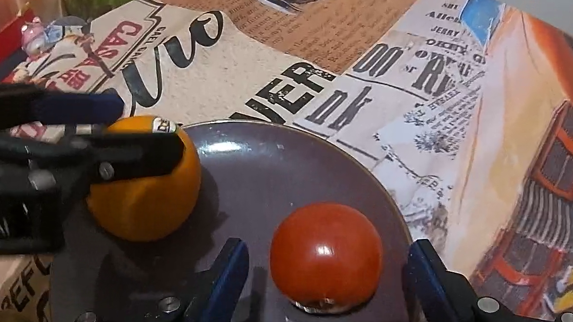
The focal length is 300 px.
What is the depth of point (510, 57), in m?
0.252
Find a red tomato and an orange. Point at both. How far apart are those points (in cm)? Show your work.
Red tomato: pixel (325, 247), depth ≈ 11.0 cm
Orange: pixel (138, 210), depth ≈ 11.7 cm
Gap across the image ≈ 8.5 cm
Depth gap = 11.7 - 11.0 = 0.7 cm
Total distance = sqrt(gap across the image^2 + depth gap^2) = sqrt(8.5^2 + 0.7^2) = 8.5 cm
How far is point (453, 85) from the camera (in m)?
0.235
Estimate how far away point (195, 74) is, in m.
0.246
